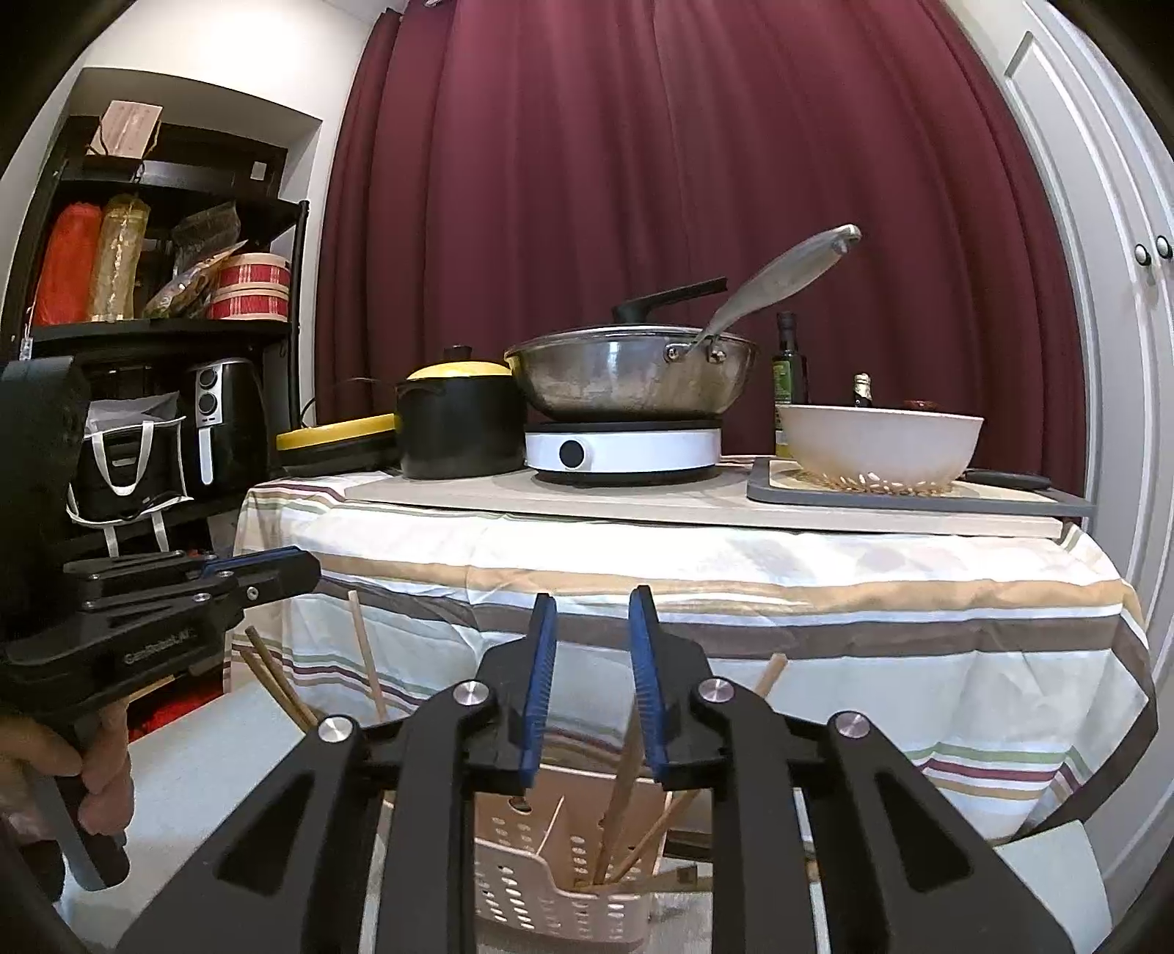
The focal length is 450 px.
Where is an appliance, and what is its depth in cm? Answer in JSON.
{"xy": [625, 452], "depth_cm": 47.7}
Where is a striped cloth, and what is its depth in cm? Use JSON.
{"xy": [960, 643], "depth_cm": 24.8}
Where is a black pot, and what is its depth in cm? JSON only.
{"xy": [462, 412], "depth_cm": 61.7}
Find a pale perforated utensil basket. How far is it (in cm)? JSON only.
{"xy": [519, 839], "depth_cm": 24.6}
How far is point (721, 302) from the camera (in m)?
0.77
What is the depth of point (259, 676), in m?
0.17
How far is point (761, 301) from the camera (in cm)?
31.8
